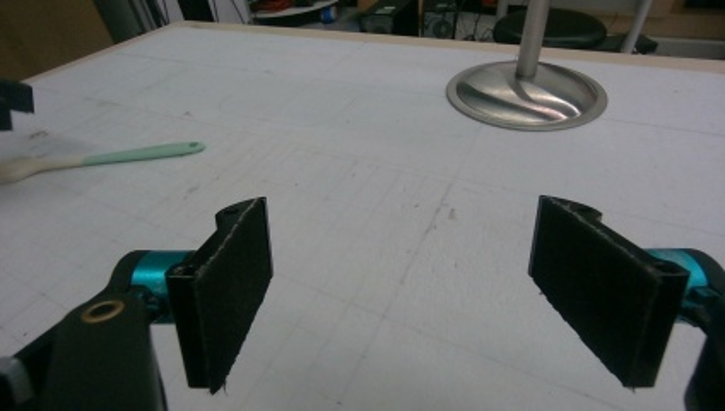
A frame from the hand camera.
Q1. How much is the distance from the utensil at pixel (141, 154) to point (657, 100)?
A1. 47.1 centimetres

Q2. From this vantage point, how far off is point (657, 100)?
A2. 33.4 centimetres

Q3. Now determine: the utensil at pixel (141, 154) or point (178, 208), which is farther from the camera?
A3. The utensil at pixel (141, 154)

